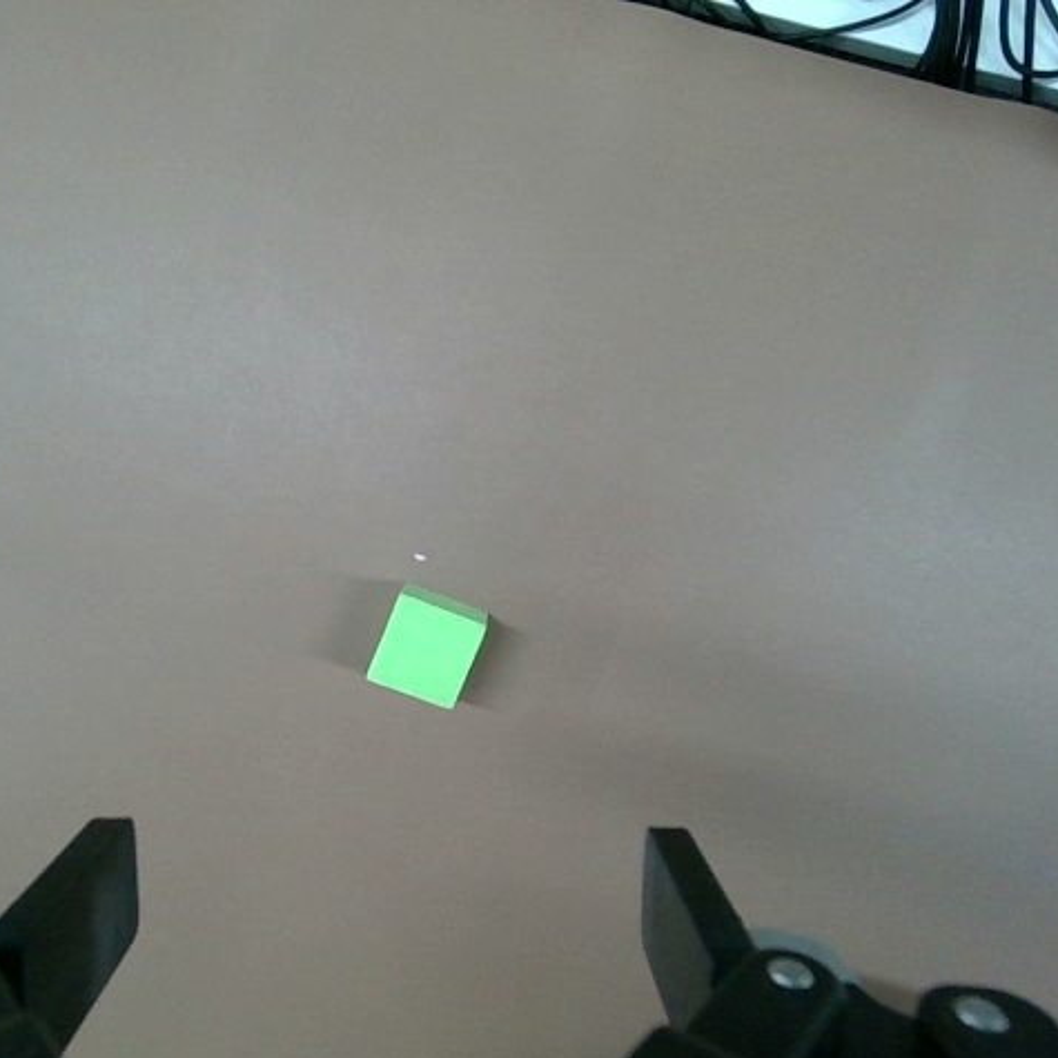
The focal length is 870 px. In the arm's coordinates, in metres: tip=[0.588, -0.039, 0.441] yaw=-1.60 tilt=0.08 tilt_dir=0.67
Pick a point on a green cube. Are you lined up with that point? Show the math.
Green cube: at (430, 640)
Going straight down, the gripper lands at: (464, 626)
Error right in the picture ≈ -0.021 m
Error up in the picture ≈ -0.009 m
Picture right, in the arm's axes = (cos(yaw), sin(yaw)) = (cos(-1.60), sin(-1.60)) = (-0.029, -1.000)
Picture up, in the arm's axes = (-sin(yaw), cos(yaw)) = (1.000, -0.029)
Move = error right × picture right + error up × picture up = -0.021 × (-0.029, -1.000) + (-0.009) × (1.000, -0.029) = (-0.008, 0.021) m
Goal = tip + move = (0.588, -0.039) + (-0.008, 0.021) = (0.580, -0.018) m
Distance to move = √((-0.008)² + 0.021²) = 0.022 m
Lined up (within 0.02 m)? 0.022 ≥ 0.02, so no
